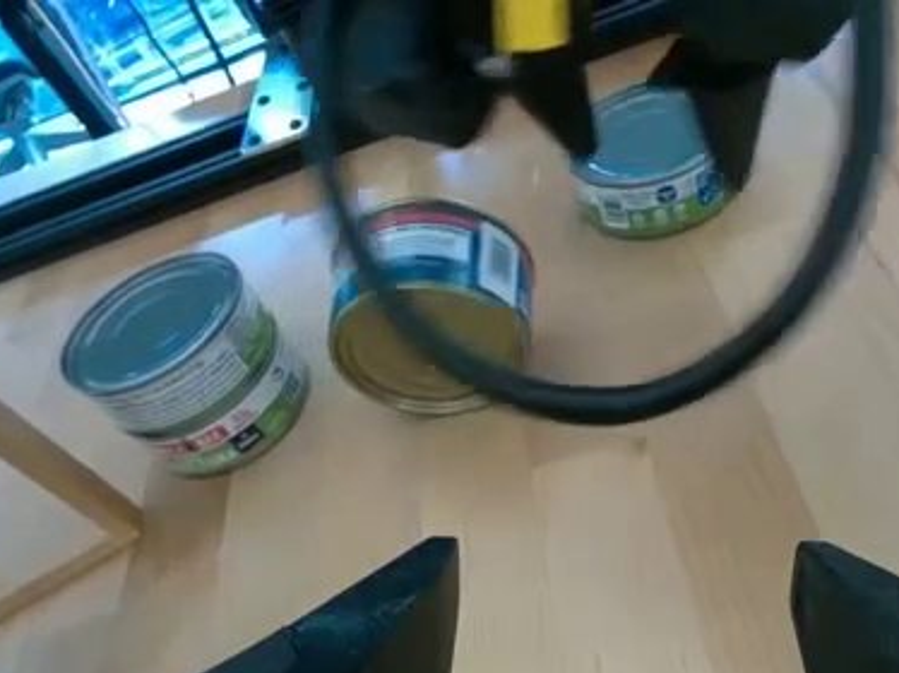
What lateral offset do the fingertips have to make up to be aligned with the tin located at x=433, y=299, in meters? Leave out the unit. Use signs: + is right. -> -0.055
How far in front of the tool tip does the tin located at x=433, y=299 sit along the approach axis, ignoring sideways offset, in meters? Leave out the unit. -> 0.181
